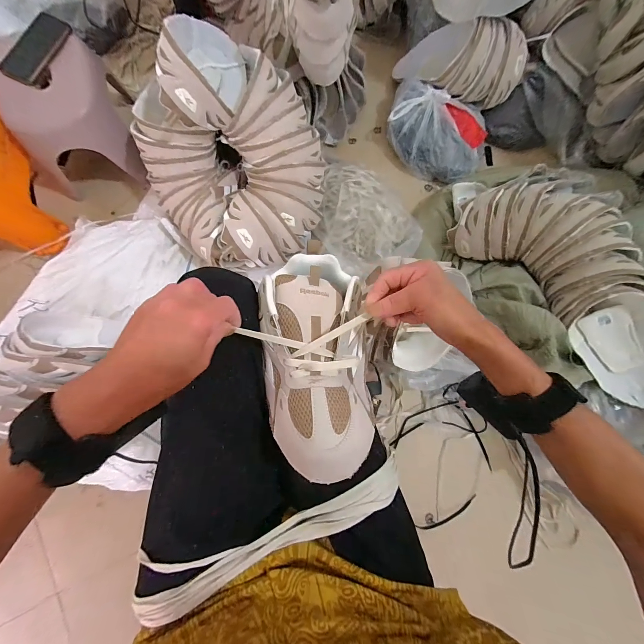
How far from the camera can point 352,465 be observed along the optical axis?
26.4cm

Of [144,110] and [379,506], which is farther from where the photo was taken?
[144,110]

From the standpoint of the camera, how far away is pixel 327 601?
26.8cm

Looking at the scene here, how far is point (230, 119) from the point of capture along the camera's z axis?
551 mm

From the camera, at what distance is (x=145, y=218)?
0.710 metres

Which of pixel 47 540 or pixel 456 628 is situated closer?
pixel 456 628

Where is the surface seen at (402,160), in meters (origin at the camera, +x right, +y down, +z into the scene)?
(0.214, -0.430, 0.766)

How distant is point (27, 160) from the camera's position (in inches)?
26.18

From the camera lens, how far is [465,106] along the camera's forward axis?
720mm

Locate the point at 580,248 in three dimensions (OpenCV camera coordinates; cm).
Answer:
(47.3, -13.4, 52.7)

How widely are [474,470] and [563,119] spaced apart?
2.936 feet

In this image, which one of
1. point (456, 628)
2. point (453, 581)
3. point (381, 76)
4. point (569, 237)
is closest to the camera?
point (456, 628)

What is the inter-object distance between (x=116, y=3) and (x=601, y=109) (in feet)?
4.208

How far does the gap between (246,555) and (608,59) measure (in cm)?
113.4

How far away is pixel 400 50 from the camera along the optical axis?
80.6cm

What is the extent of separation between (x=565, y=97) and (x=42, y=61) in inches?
46.76

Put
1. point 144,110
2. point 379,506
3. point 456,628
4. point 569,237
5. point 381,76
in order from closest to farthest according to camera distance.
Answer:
point 456,628, point 379,506, point 569,237, point 144,110, point 381,76

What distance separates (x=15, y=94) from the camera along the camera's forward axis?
603mm

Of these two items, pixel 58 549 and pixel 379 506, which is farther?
pixel 58 549

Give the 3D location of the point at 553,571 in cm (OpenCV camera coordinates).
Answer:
(47.8, 51.4, 59.4)

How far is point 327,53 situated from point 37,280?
71.0cm

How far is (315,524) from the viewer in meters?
0.299

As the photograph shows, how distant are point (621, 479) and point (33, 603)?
95.4cm
